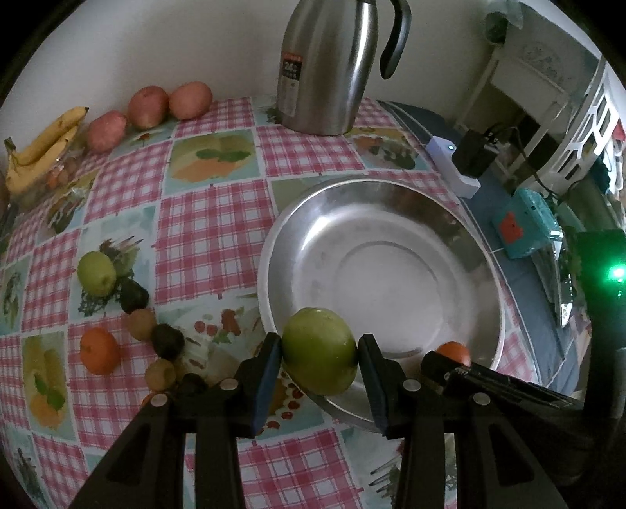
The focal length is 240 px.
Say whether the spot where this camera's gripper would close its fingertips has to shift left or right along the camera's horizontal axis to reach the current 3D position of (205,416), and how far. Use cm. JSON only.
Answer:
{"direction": "left", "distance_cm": 3.3}

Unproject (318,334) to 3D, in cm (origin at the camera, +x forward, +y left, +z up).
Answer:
(10.5, -0.1, -2.6)

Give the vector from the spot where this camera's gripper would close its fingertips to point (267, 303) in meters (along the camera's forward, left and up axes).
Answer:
(0.024, 0.032, 0.016)

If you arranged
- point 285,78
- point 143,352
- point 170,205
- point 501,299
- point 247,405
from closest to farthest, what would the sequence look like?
point 247,405 < point 143,352 < point 501,299 < point 170,205 < point 285,78

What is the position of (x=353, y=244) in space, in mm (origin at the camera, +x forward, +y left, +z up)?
(223, -35, 29)

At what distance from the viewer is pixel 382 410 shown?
2.63 inches

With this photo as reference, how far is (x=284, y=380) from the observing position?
164 mm

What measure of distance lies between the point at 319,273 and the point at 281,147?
180mm

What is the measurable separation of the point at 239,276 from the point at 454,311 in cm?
20.4

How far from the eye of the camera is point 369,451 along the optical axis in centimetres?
14.5

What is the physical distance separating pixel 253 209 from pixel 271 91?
0.300 metres

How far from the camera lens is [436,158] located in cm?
31.5

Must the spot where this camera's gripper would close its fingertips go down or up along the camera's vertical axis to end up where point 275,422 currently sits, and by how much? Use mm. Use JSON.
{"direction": "down", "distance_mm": 72}

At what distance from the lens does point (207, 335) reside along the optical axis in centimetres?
16.9

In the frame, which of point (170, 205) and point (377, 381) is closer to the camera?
point (377, 381)

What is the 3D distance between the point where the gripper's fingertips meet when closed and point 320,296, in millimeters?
68

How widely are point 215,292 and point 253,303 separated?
34 mm

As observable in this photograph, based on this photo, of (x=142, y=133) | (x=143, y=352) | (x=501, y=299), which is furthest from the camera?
(x=142, y=133)

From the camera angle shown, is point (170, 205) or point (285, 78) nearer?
point (170, 205)

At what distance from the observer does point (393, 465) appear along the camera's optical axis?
0.139 metres

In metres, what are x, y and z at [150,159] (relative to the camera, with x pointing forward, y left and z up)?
(0.234, 0.219, 0.153)

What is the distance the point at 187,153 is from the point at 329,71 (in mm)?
204

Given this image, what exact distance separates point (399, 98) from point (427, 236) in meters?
0.399

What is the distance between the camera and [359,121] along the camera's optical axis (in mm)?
340

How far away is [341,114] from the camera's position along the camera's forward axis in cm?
27.7

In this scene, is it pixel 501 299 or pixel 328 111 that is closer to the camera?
pixel 501 299

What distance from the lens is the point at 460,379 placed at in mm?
85
